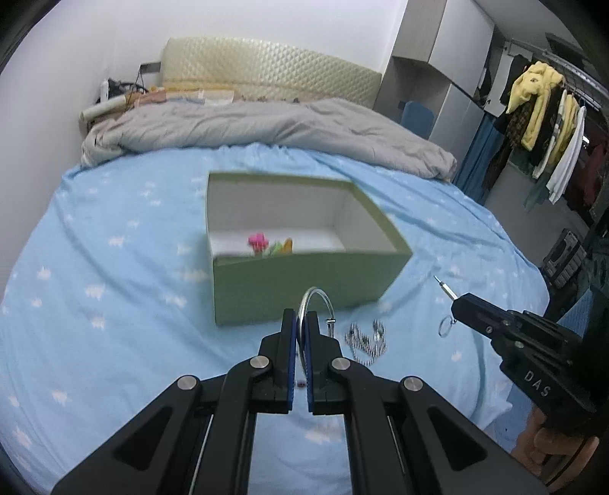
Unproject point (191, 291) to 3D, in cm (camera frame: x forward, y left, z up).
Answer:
(28.3, 14.2, -4.7)

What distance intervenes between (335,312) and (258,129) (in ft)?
2.044

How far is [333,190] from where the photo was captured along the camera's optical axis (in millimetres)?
387

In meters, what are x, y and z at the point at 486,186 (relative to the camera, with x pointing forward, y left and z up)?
(1.318, -1.444, 0.539)

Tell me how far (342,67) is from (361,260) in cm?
193.7

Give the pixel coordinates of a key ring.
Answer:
(445,326)

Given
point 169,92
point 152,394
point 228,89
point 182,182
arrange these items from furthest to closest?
1. point 228,89
2. point 169,92
3. point 182,182
4. point 152,394

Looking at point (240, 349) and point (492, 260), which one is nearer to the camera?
point (240, 349)

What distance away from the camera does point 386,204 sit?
586 millimetres

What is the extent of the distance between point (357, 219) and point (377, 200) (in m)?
0.256

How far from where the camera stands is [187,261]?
0.316 m

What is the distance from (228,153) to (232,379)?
0.672 m

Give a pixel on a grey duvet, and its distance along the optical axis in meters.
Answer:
(266, 126), 0.674 meters

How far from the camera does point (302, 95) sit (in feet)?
4.990

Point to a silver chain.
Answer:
(365, 337)

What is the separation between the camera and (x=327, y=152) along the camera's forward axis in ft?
2.524

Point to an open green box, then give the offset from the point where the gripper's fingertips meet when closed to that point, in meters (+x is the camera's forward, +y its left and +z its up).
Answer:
(300, 280), offset (0.112, -0.002, 0.010)

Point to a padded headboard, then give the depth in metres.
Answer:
(266, 69), 1.305 metres

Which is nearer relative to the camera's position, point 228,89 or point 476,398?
point 476,398

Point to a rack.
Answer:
(576,77)

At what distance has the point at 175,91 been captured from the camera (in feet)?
3.391

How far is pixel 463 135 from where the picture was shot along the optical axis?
1.681m

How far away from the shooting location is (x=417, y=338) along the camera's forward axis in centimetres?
30.5
